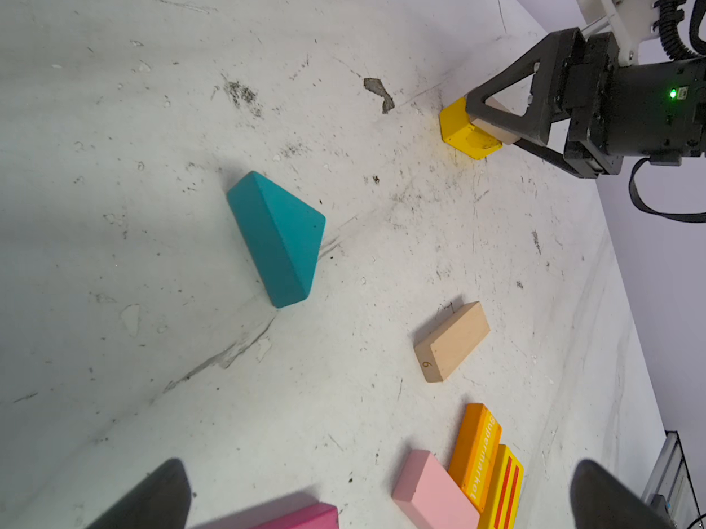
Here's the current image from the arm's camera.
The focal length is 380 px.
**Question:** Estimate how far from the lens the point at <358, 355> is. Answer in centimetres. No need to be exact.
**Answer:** 22 cm

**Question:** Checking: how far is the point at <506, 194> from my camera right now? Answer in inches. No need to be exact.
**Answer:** 16 in

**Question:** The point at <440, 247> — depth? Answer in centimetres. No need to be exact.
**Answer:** 30 cm

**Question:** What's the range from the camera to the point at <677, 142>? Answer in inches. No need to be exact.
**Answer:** 9 in

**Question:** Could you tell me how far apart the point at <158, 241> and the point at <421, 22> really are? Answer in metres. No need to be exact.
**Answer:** 0.32 m

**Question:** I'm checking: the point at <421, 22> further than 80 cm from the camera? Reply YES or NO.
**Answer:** NO

